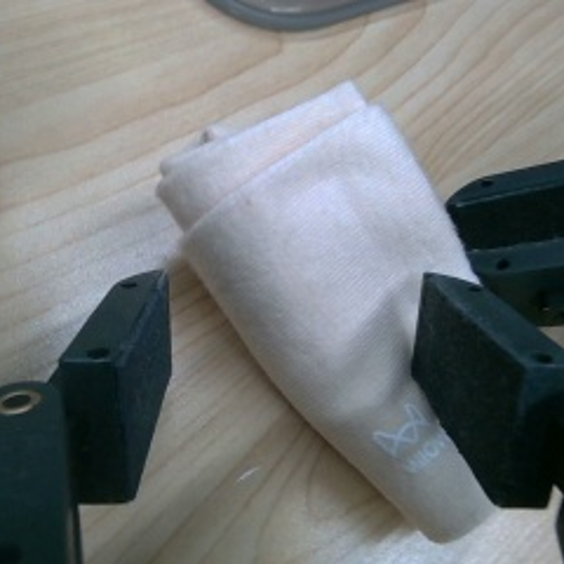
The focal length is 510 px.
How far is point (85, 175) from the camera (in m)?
0.14
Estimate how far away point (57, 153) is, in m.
0.14
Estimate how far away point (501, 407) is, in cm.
6.9
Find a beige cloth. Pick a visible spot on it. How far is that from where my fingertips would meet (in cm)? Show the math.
Where the fingertips would meet: pixel (288, 316), depth ≈ 11.4 cm
Beige cloth: pixel (301, 200), depth ≈ 9.5 cm
Forward = object depth - fingertip depth = 9.5 - 11.4 = -1.9 cm
Right of the fingertips ≈ 0.1 cm
Down from the fingertips ≈ -2.3 cm
Straight-line distance = √(forward² + right² + down²) = √((-1.9)² + 0.1² + (-2.3)²) = 3.0 cm
